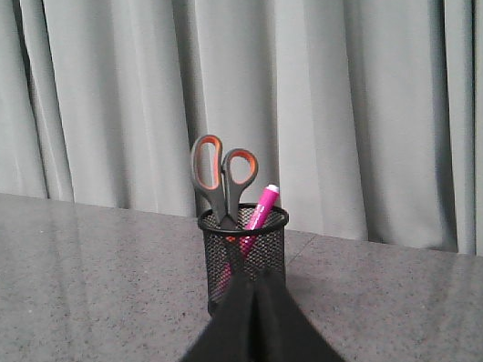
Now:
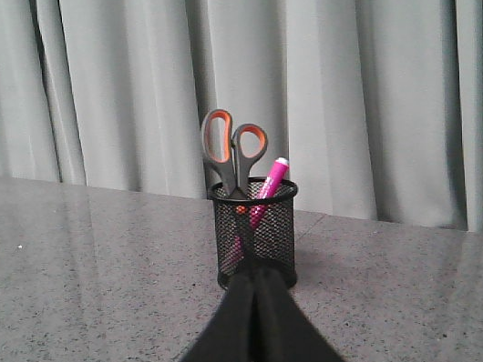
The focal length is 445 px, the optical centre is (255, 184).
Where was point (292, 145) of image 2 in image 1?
[283, 163]
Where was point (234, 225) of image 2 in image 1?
[224, 254]
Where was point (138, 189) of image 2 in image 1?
[127, 206]
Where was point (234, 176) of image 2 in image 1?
[224, 203]
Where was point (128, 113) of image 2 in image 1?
[116, 129]
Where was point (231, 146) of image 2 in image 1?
[221, 172]
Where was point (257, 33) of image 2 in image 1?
[247, 52]
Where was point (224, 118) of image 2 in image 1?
[214, 144]
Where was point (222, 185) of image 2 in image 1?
[212, 212]
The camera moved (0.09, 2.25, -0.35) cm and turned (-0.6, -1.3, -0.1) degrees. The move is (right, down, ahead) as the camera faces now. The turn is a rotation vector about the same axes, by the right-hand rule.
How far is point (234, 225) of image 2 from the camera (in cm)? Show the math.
In image 1: (224, 254)
Lens distortion: small
With the camera's turn undone = (224, 254) rotated by (0.6, 1.3, 0.1) degrees = (234, 249)
Parallax in y = 249 - 225 = 24 px
Pixels from centre = 249 - 184 = 65 px
Depth = (focal length * move down - pixels from centre * move ahead) / parallax = (445 * 2.25 - 65 * (-0.35)) / 24 = (1001.25 - (-22.75)) / 24 = 1024 / 24 = 42.7 cm
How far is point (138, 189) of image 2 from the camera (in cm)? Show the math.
In image 1: (127, 206)
Lens distortion: small
With the camera's turn undone = (127, 206) rotated by (0.6, 1.3, 0.1) degrees = (138, 201)
Parallax in y = 201 - 189 = 12 px
Pixels from centre = 201 - 184 = 17 px
Depth = (focal length * move down - pixels from centre * move ahead) / parallax = (445 * 2.25 - 17 * (-0.35)) / 12 = (1001.25 - (-5.95)) / 12 = 1007.2 / 12 = 83.9 cm
